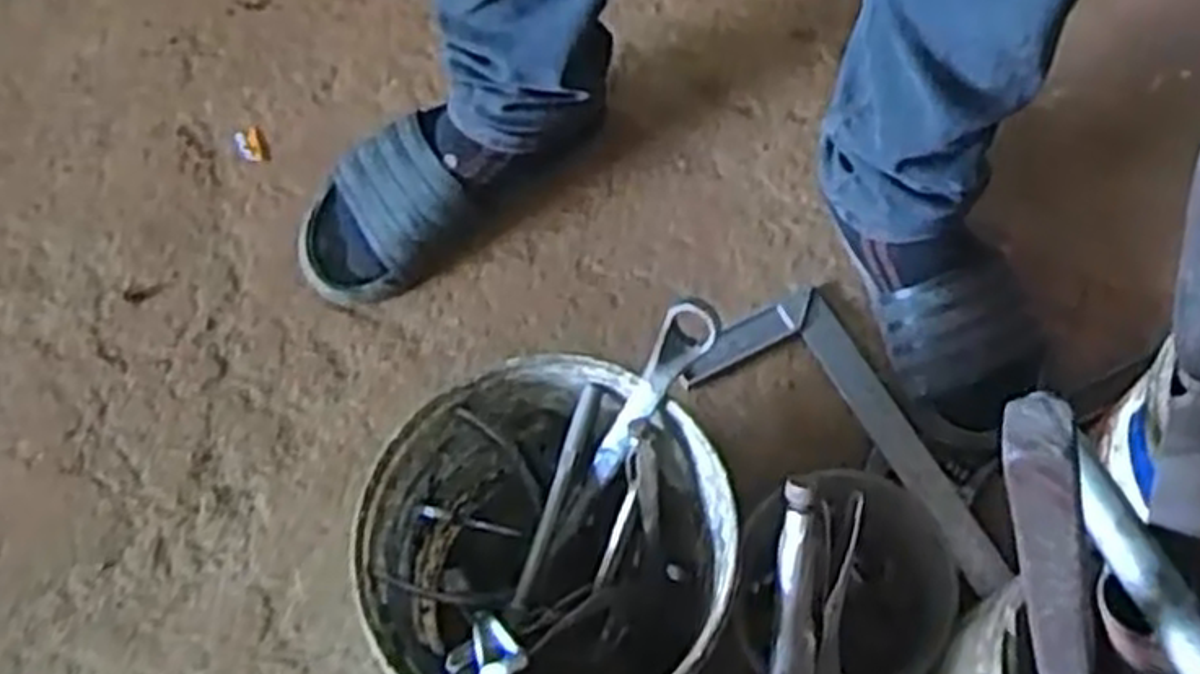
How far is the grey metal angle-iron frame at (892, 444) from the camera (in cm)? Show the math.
Endpoints: (704, 357), (1013, 577)
True span ≈ 26.8 cm
Span in the image = √((1013 − 704)² + (577 − 357)²) = 379 px
Focal length ≈ 1110 px
Distance from the camera = focal length × true span ÷ span in the image = 1110 × 26.8 ÷ 379 = 78.5 cm
